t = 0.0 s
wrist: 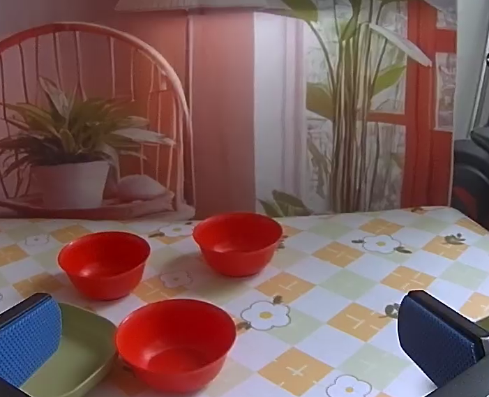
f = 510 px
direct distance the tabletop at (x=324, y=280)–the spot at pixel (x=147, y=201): 40.7 cm
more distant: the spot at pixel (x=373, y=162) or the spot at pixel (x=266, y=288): the spot at pixel (x=373, y=162)
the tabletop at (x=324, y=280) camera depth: 66.2 cm
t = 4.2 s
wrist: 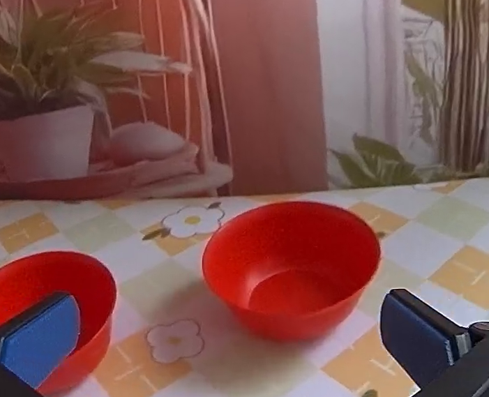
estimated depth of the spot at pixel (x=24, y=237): 47.9 cm
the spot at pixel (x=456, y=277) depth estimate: 36.6 cm
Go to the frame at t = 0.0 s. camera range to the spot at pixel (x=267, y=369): 51.4 cm
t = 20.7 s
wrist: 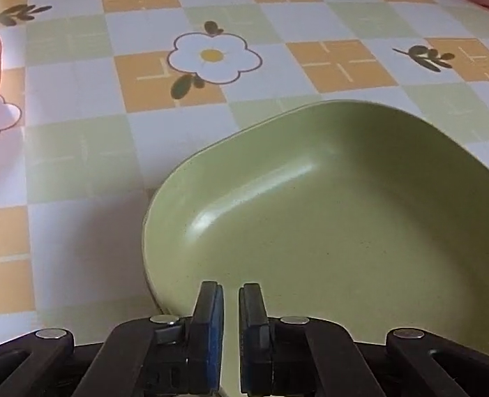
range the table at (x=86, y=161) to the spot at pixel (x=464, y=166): 17.8 cm
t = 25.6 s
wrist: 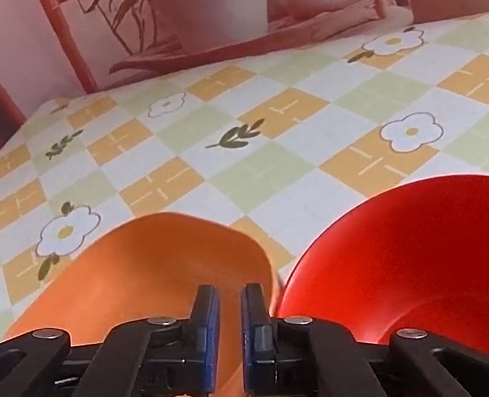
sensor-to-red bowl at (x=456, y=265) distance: 20.7 cm
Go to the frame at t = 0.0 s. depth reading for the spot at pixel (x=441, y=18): 87.8 cm
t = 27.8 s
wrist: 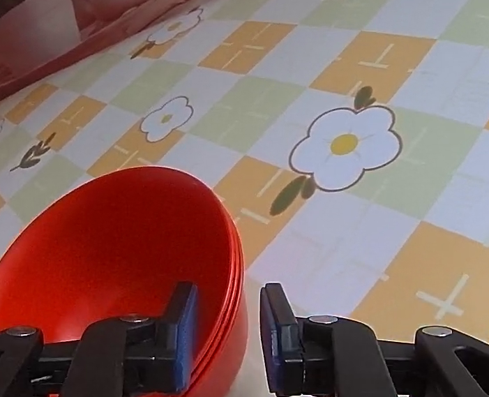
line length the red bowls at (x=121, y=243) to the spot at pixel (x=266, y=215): 8.0 cm
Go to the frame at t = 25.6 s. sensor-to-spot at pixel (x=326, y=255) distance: 20.5 cm
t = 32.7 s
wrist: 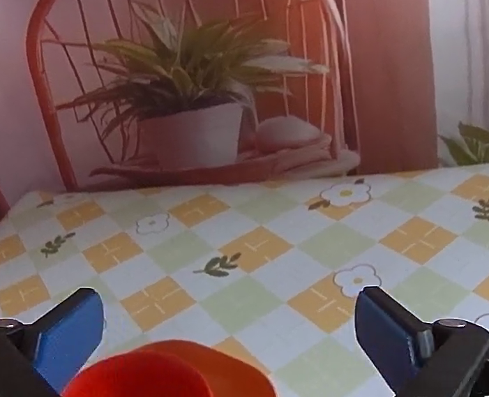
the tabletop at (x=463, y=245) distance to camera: 46.1 cm
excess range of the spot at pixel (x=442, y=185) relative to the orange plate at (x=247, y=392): 22.6 cm
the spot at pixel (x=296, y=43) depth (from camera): 63.1 cm
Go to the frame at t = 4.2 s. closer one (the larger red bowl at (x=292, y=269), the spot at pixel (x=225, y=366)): the spot at pixel (x=225, y=366)
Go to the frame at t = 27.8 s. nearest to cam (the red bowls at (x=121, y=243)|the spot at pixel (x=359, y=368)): the spot at pixel (x=359, y=368)
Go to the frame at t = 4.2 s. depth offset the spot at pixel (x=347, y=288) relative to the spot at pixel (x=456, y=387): 29.2 cm
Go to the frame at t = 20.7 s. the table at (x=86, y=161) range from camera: 24.9 cm
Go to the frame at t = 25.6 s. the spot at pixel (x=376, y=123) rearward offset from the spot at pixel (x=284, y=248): 5.8 cm
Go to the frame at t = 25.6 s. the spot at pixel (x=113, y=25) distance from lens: 60.7 cm
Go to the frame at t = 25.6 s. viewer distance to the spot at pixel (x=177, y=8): 59.0 cm
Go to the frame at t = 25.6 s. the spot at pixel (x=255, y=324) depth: 11.0 cm
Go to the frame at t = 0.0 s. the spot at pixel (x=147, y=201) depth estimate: 94.1 cm
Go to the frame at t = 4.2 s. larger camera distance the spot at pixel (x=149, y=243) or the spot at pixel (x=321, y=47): the spot at pixel (x=321, y=47)
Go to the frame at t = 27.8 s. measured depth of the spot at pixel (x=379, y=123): 25.2 cm
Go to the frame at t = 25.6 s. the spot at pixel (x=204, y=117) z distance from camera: 45.0 cm
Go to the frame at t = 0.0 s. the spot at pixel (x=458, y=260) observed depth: 68.7 cm
